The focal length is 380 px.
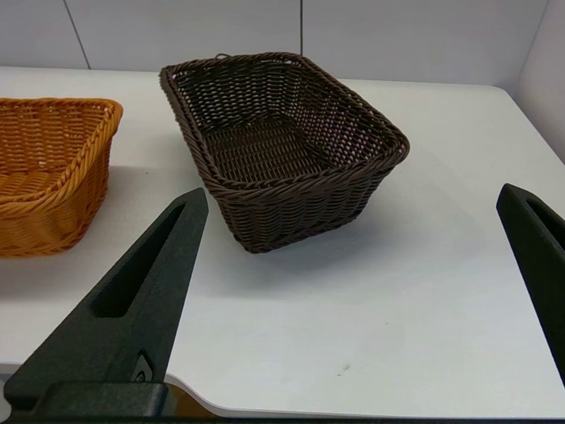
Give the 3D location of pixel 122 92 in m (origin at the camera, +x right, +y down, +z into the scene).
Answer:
(-0.332, -0.249, 0.780)

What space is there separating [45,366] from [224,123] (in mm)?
599

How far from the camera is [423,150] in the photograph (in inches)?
24.77

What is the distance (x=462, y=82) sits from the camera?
2.667 feet

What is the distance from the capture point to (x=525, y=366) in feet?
1.116

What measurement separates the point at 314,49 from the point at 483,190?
449 millimetres

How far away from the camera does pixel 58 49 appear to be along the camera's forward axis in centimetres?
81.1

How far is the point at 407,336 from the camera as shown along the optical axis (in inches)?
14.42

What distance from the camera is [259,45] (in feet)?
2.590

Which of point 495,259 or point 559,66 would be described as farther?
point 559,66

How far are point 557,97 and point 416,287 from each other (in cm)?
52.5

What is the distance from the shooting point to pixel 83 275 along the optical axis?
416 millimetres

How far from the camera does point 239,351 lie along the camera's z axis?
13.89 inches

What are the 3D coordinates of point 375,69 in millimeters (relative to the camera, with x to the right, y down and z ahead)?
(198, -303, 806)

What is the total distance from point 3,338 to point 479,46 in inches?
36.16

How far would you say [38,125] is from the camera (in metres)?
0.527

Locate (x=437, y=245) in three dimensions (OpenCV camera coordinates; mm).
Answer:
(190, 41, 462)

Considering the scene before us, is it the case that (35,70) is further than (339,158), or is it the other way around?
(35,70)

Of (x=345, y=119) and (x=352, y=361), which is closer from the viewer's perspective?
(x=352, y=361)

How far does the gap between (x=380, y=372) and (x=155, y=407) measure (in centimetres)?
31.7

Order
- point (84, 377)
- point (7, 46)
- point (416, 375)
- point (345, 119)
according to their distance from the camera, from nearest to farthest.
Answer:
1. point (84, 377)
2. point (416, 375)
3. point (345, 119)
4. point (7, 46)

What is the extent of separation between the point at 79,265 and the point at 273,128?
14.49 inches

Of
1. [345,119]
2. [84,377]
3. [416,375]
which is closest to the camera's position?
[84,377]
